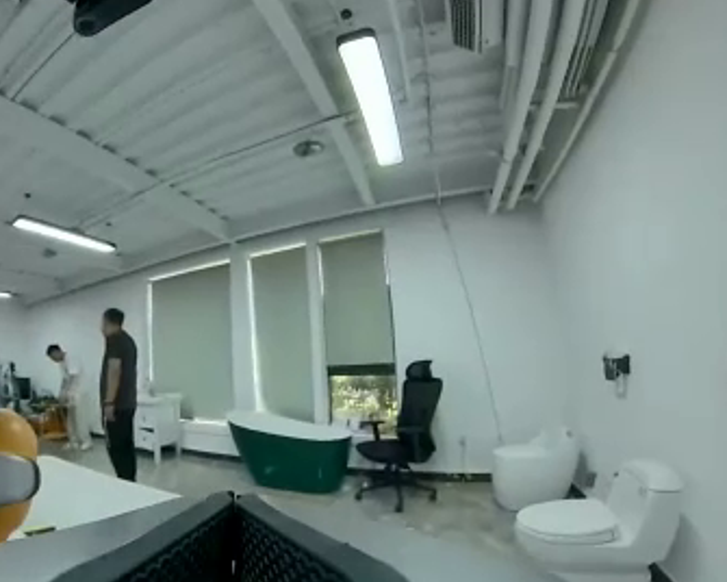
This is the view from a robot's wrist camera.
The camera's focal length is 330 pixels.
Question: Is the spot at [389, 326] farther from the camera than the spot at [244, 44]?
Answer: yes

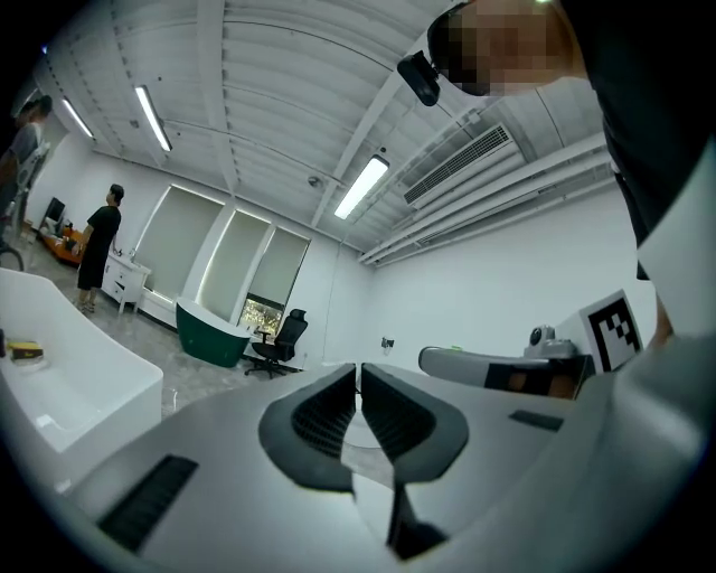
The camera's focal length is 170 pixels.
Question: Is the spot at [359, 199] farther from the camera than the spot at [385, 226]?
Answer: no

